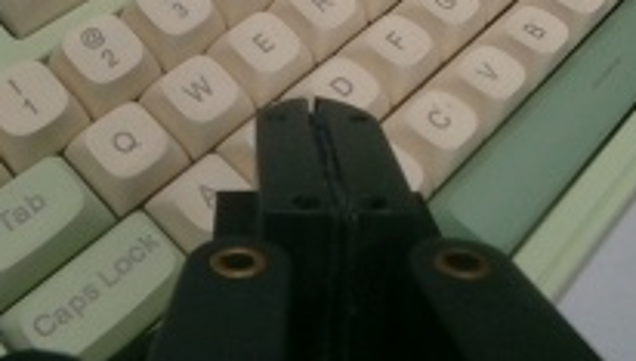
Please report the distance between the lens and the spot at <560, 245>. It's about 142 millimeters away.
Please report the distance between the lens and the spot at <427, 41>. It's about 151 millimeters away.
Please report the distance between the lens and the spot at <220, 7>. It's about 146 millimeters away.
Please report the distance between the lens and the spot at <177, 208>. It's about 122 millimeters away.
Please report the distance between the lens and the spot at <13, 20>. It's about 134 millimeters away.
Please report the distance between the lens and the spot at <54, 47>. It's about 135 millimeters away.
